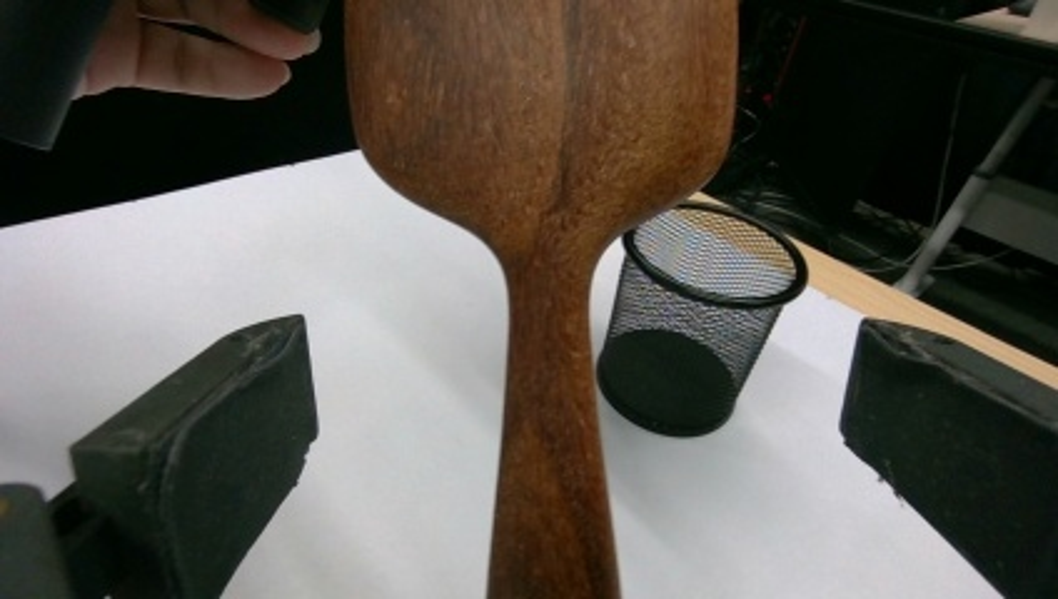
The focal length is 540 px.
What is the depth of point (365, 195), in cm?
46.5
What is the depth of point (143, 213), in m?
0.41
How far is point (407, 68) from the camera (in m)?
0.10
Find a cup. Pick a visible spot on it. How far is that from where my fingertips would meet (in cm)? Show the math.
Where the fingertips would meet: pixel (570, 330), depth ≈ 11.2 cm
Cup: pixel (714, 270), depth ≈ 30.8 cm
Forward = object depth - fingertip depth = 30.8 - 11.2 = 19.6 cm
Right of the fingertips ≈ 9.8 cm
Down from the fingertips ≈ -2.2 cm
Straight-line distance = sqrt(forward^2 + right^2 + down^2) = sqrt(19.6^2 + 9.8^2 + (-2.2)^2) = 22.0 cm
